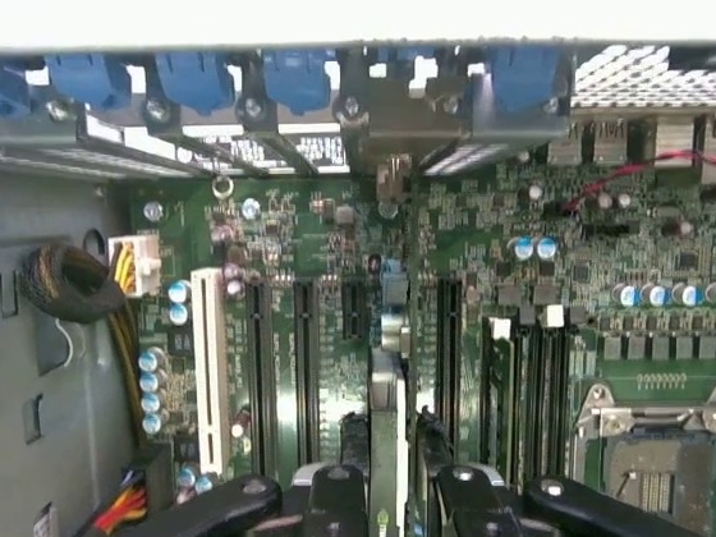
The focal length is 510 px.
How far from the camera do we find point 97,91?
0.308 feet

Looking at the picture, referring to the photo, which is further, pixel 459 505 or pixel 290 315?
pixel 290 315

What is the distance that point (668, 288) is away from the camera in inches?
8.44

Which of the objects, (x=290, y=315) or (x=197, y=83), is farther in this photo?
(x=290, y=315)

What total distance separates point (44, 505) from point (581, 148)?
23.3 centimetres

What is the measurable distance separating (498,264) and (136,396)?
0.167 metres

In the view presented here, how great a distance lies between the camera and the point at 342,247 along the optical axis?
216 mm

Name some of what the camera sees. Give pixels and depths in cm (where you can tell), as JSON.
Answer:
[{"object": "motherboard", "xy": [527, 306], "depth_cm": 20.3}, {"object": "gpu", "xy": [386, 471]}]

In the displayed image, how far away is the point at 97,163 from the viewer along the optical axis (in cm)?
14.9

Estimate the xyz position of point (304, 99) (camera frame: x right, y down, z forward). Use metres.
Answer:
(-0.010, -0.032, 0.096)

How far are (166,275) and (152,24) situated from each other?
0.166 meters

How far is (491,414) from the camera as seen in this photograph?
0.221 meters

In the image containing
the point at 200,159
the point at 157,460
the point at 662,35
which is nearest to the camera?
the point at 662,35

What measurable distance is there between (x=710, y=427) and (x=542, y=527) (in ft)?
0.578

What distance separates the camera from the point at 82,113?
10.5 cm

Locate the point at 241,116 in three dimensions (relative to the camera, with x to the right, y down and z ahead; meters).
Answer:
(-0.024, -0.031, 0.104)

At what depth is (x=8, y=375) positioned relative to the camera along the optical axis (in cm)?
15.2

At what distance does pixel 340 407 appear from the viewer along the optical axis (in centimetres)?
22.2
